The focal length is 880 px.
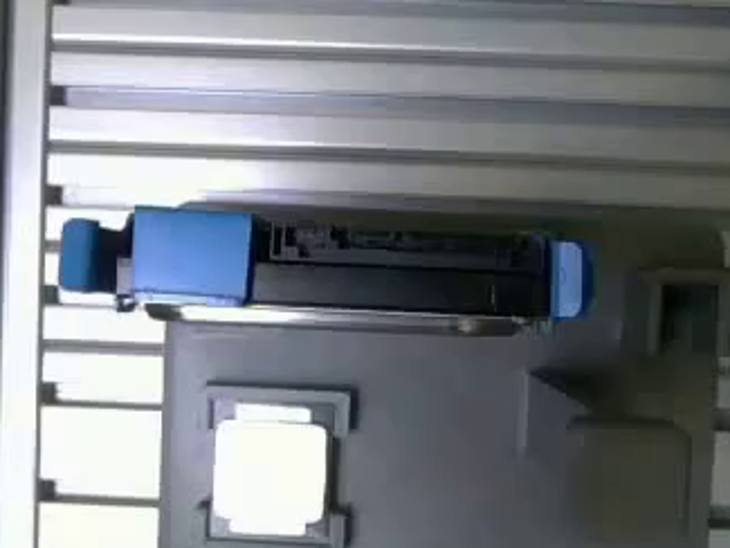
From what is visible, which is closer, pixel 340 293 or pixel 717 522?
pixel 340 293

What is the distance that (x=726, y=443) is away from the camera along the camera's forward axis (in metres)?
0.34

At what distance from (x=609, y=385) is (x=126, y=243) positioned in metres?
0.21

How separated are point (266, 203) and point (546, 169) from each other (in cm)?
11.2

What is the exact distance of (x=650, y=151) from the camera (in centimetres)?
34.8

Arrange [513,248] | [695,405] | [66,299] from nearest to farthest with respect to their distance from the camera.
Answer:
[513,248]
[695,405]
[66,299]

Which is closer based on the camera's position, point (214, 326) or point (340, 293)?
point (340, 293)

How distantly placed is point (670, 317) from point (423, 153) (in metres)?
0.11

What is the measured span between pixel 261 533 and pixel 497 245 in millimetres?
184

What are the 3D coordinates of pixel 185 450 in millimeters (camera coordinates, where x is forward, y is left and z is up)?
(345, 71, -70)

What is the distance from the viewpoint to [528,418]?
340 millimetres

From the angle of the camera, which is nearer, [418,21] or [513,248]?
[513,248]

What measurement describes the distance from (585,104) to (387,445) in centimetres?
15.6

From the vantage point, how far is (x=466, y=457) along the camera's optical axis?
0.34 metres

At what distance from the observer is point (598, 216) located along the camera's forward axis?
34.9 centimetres

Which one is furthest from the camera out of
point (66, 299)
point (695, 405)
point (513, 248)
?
point (66, 299)

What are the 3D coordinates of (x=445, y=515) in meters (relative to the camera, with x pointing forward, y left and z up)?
(0.340, -0.032, -0.095)

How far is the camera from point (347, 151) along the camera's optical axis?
14.00 inches

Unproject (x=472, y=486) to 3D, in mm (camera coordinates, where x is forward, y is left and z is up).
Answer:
(340, -42, -83)

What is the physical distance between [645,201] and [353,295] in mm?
191

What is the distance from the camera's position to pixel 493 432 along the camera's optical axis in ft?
1.12

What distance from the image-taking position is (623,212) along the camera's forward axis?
34.8cm

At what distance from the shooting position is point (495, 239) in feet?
0.65
